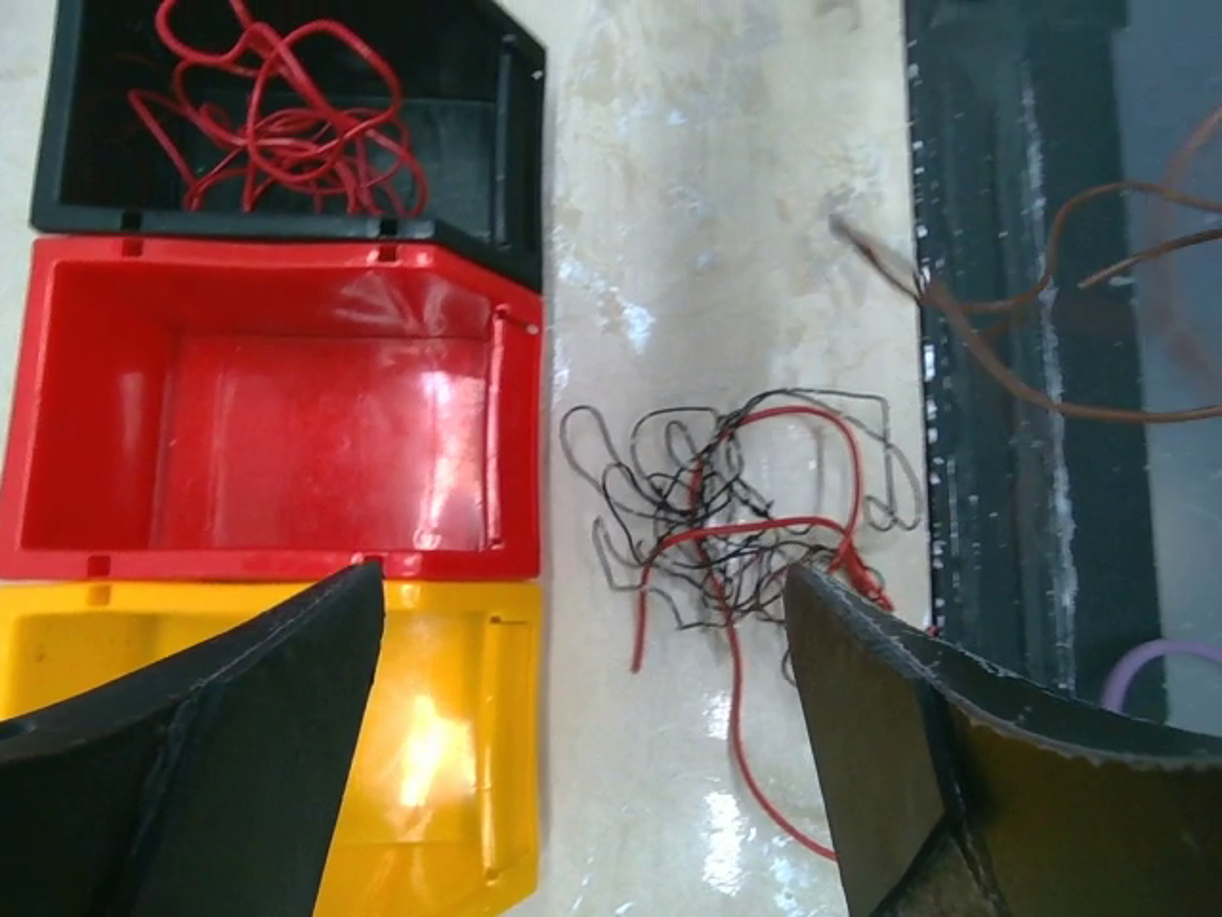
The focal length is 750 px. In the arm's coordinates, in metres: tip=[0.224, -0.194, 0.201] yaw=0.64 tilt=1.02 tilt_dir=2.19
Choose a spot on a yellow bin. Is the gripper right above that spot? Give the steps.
Yellow bin: at (440, 816)
Going straight down, the gripper lands at: (582, 594)
Error right in the picture ≈ -0.059 m
Error up in the picture ≈ -0.093 m
Picture right, in the arm's axes = (cos(yaw), sin(yaw)) = (cos(0.64), sin(0.64)) = (0.802, 0.597)
Picture up, in the arm's axes = (-sin(yaw), cos(yaw)) = (-0.597, 0.802)
Move = error right × picture right + error up × picture up = -0.059 × (0.802, 0.597) + (-0.093) × (-0.597, 0.802) = (0.008, -0.110) m
New position = tip + move = (0.224, -0.194) + (0.008, -0.110) = (0.232, -0.304) m
Distance to move = √(0.008² + (-0.110)²) = 0.110 m
Lined up (within 0.02 m)? 0.110 ≥ 0.02, so no
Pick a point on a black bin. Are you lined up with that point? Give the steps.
Black bin: at (468, 65)
Going straight down, the gripper lands at: (582, 594)
Error right in the picture ≈ -0.055 m
Error up in the picture ≈ 0.237 m
Picture right, in the arm's axes = (cos(yaw), sin(yaw)) = (cos(0.64), sin(0.64)) = (0.802, 0.597)
Picture up, in the arm's axes = (-sin(yaw), cos(yaw)) = (-0.597, 0.802)
Move = error right × picture right + error up × picture up = -0.055 × (0.802, 0.597) + 0.237 × (-0.597, 0.802) = (-0.186, 0.157) m
New position = tip + move = (0.224, -0.194) + (-0.186, 0.157) = (0.038, -0.037) m
Distance to move = √((-0.186)² + 0.157²) = 0.243 m
Lined up (within 0.02 m)? 0.243 ≥ 0.02, so no
